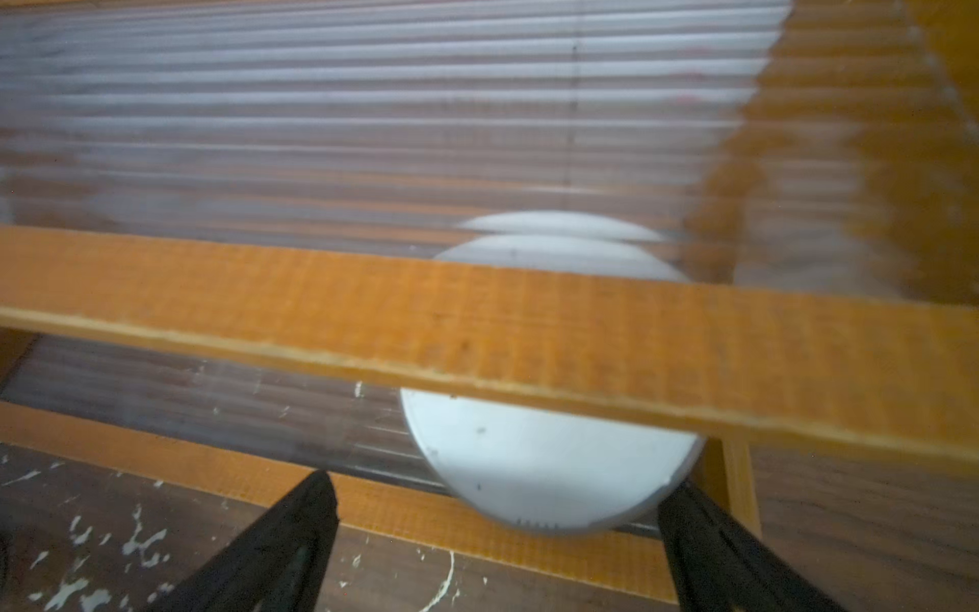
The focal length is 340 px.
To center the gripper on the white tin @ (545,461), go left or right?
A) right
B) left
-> A) right
